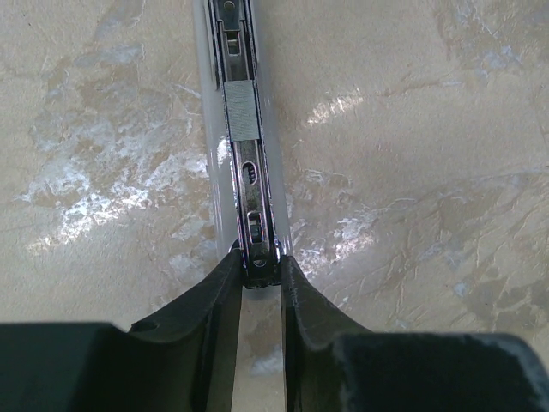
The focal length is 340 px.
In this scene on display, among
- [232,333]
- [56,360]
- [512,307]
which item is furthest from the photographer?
[512,307]

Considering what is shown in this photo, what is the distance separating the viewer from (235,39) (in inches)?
5.90

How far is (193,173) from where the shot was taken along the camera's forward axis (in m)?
0.166

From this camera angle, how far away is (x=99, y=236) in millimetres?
161

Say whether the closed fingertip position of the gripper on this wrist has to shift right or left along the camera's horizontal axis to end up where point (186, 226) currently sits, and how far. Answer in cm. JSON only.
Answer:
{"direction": "left", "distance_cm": 3.8}

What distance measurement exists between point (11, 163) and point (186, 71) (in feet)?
0.306

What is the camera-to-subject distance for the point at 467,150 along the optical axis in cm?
18.2

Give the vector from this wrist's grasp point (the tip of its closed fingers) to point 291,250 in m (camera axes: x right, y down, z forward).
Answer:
(0.014, -0.003, 0.024)

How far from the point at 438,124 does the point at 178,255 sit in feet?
0.503

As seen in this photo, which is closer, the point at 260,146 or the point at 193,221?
the point at 260,146

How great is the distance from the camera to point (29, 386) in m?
0.030

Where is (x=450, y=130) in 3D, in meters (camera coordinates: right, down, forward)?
(0.093, -0.043, 0.181)

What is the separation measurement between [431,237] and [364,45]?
0.354 ft

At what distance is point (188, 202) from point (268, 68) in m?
0.079

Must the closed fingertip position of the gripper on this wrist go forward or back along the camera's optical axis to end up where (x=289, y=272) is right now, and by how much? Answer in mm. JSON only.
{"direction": "back", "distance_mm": 28}

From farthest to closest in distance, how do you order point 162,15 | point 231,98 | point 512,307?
point 512,307 > point 162,15 > point 231,98

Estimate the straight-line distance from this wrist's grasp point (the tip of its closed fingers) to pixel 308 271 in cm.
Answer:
3.5

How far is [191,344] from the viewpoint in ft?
0.200

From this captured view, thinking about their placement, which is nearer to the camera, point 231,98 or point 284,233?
point 231,98

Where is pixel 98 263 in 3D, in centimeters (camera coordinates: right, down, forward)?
(-8.8, 2.7, 16.1)

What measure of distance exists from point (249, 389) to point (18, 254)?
13.0cm

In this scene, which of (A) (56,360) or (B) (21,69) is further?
(B) (21,69)

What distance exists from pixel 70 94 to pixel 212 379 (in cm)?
14.9

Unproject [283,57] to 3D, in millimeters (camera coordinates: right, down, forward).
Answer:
(2, -77, 170)

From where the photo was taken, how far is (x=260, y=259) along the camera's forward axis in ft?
0.473

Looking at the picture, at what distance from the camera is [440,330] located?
0.182 metres

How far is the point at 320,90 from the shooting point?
0.172m
